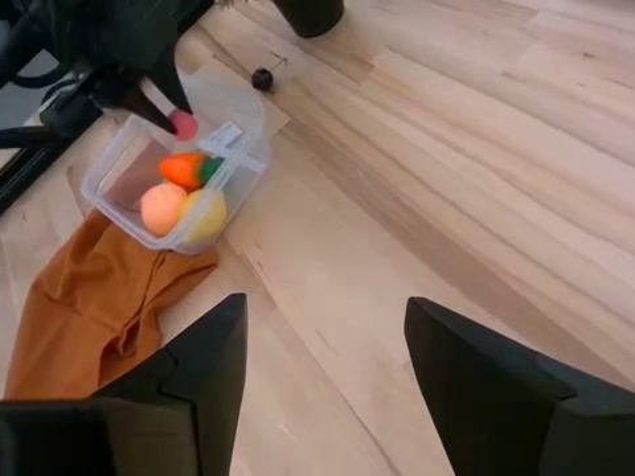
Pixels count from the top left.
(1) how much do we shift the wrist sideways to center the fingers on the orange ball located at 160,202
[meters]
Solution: left by 0.128 m
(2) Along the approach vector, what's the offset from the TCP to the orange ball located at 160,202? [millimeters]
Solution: approximately 317 mm
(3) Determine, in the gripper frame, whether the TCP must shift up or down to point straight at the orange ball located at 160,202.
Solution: down
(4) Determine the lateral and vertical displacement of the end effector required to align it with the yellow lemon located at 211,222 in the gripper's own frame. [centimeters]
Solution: left by 7.5 cm and down by 7.1 cm
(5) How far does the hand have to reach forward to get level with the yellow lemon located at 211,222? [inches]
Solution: approximately 11.5 in
